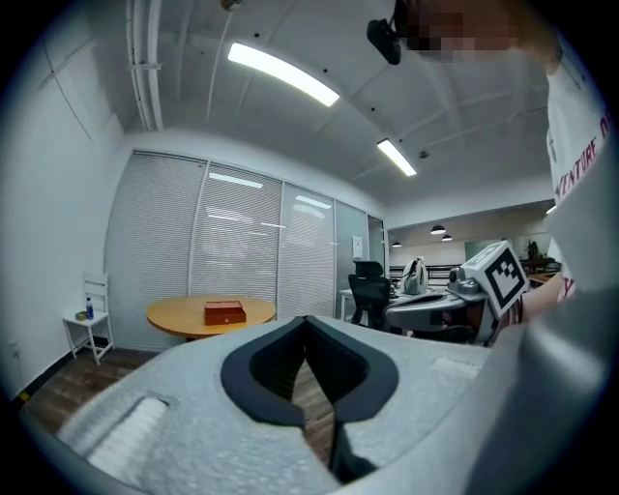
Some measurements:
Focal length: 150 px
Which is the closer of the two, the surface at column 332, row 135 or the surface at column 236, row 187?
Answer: Should be the surface at column 236, row 187.
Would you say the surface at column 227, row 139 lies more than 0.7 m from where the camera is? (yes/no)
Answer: Yes
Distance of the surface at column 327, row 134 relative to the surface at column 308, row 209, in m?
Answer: It comes to 1.62 m.
